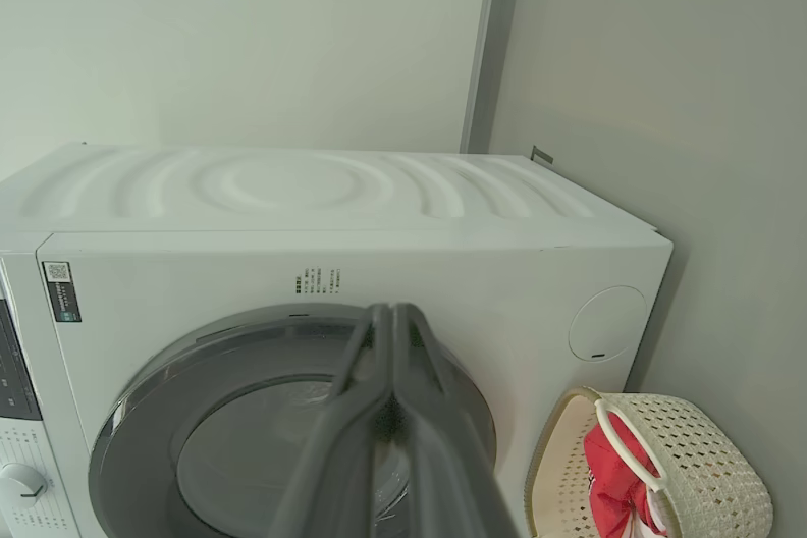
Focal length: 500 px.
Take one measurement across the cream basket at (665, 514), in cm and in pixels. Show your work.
Real span ≈ 30.8 cm
Edges: (527, 514), (771, 514)
Span in pixels = 771 − 527 = 244 px
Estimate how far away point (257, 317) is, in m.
0.524
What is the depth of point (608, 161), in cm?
77.5
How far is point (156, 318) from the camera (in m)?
0.512
